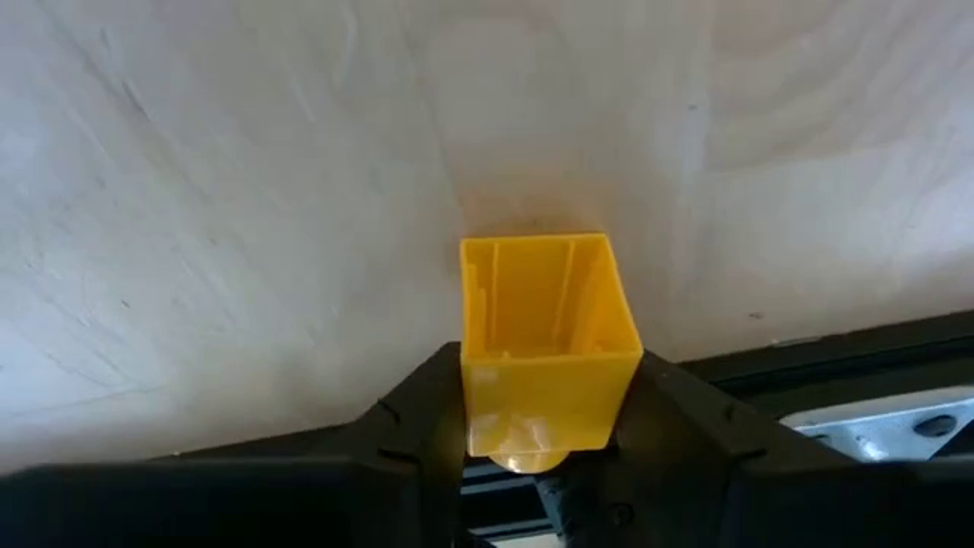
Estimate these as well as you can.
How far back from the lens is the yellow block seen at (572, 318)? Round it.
11 cm.
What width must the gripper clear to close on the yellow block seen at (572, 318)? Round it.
3 cm.
